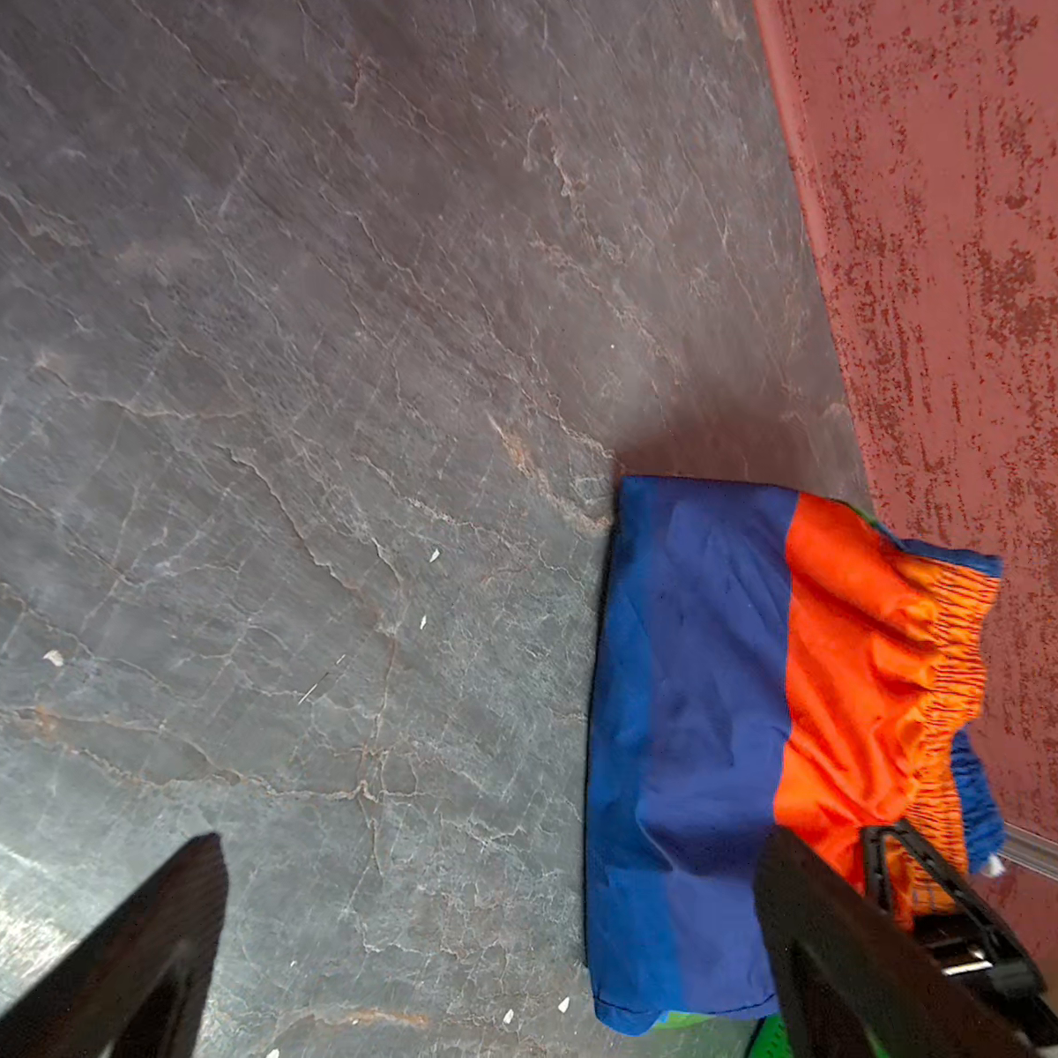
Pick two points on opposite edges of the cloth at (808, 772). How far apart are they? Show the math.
Actual span ≈ 19.4 cm
Edges: (589, 747), (954, 790)
Span in pixels = √((954 − 589)² + (790 − 747)²) = 368 px
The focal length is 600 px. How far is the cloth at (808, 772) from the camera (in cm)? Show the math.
Distance = focal length × actual span ÷ span in pixels = 600 × 19.4 ÷ 368 = 31.6 cm
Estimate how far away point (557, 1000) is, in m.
0.364
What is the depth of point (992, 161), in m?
0.366
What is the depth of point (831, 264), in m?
0.469
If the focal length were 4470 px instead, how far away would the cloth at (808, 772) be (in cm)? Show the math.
Distance = focal length × actual span ÷ span in pixels = 4470 × 19.4 ÷ 368 = 235.6 cm
